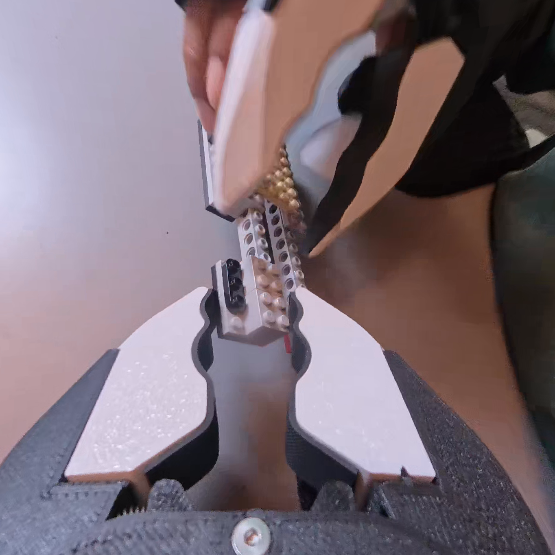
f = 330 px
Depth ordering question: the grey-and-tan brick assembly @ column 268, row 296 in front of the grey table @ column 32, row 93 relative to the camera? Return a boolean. True
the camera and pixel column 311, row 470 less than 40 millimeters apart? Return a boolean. False
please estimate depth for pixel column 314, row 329 10 centimeters
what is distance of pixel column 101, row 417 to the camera 7 centimeters
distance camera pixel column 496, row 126 32 centimeters
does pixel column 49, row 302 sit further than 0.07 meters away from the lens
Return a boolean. True
